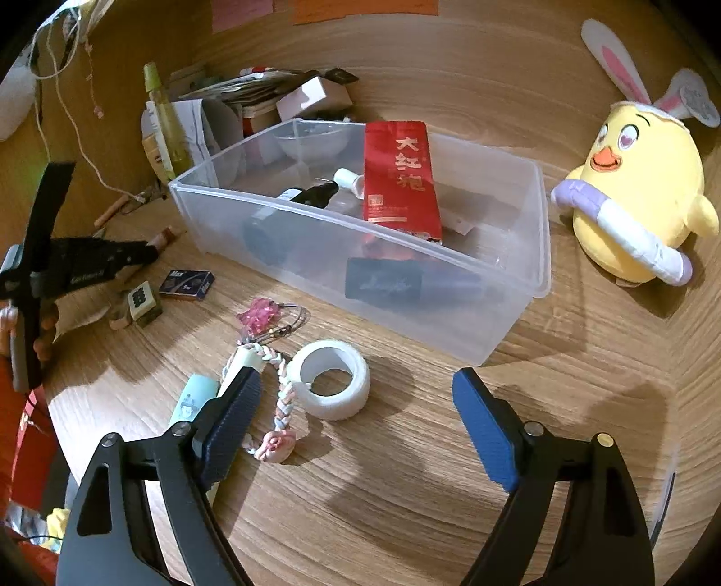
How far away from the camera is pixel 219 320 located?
0.182 metres

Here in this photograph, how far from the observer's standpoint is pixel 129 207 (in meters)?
0.344

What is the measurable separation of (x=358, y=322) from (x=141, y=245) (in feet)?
0.766

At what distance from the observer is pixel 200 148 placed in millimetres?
279

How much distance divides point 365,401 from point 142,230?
0.359 meters

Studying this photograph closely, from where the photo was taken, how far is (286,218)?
13.8cm

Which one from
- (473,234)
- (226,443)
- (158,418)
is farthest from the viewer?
(473,234)

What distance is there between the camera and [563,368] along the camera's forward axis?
0.141 meters

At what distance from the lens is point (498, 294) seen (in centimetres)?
10.2

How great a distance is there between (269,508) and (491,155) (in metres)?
0.288

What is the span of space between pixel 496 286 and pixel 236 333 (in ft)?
0.516

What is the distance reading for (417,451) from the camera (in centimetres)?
12.2

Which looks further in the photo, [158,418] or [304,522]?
[158,418]

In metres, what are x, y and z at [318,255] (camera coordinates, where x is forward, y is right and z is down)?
(0.151, -0.020, -0.023)

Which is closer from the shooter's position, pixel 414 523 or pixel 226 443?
pixel 226 443

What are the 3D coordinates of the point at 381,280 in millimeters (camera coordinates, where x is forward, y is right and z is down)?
(138, 13, -9)

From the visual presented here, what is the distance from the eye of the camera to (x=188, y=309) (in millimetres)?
190
